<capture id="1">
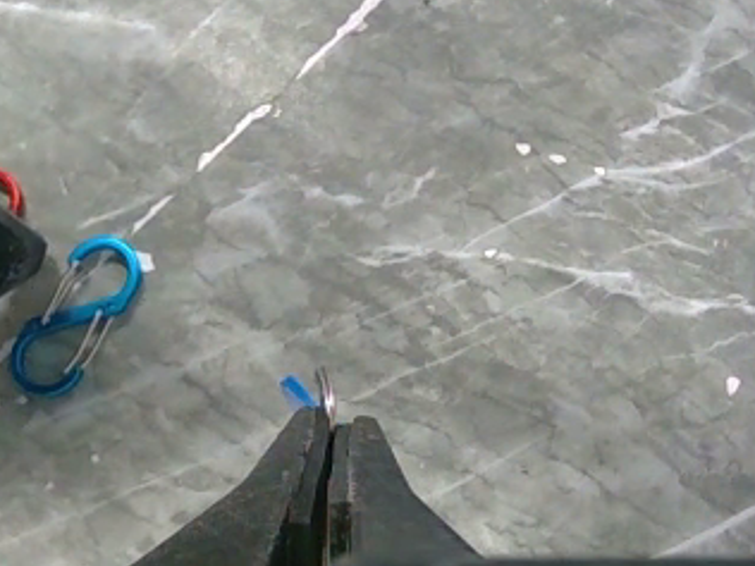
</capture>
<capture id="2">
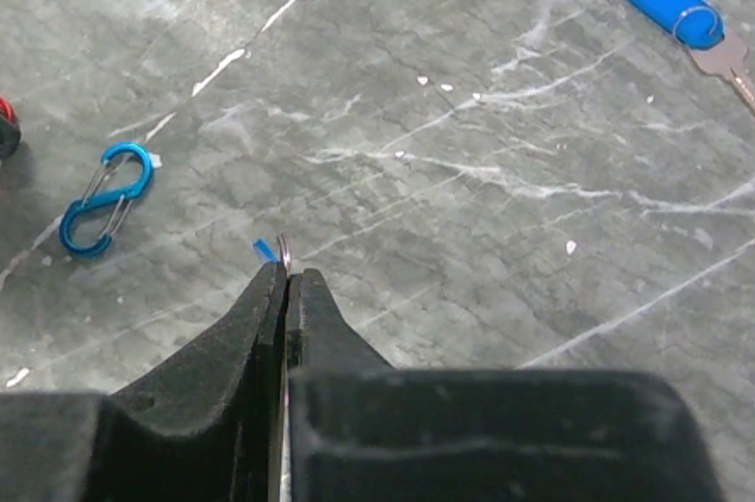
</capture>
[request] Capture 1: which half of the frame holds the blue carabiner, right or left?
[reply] left
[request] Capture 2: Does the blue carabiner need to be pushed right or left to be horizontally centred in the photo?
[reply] right
